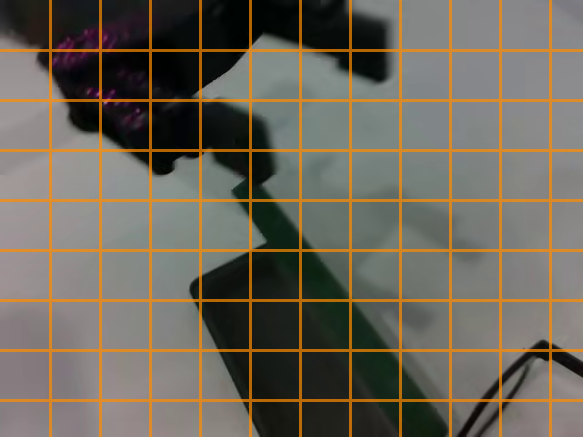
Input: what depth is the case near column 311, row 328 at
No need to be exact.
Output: about 341 mm
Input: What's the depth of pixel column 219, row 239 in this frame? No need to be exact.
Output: about 393 mm
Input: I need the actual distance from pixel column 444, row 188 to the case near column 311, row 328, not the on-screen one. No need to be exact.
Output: about 139 mm
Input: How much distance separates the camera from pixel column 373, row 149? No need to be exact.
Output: about 424 mm
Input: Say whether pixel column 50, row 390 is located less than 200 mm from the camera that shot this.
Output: no
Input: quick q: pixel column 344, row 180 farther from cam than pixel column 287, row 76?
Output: no
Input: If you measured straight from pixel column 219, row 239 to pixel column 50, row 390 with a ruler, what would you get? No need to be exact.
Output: about 140 mm
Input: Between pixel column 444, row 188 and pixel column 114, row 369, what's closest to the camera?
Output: pixel column 114, row 369
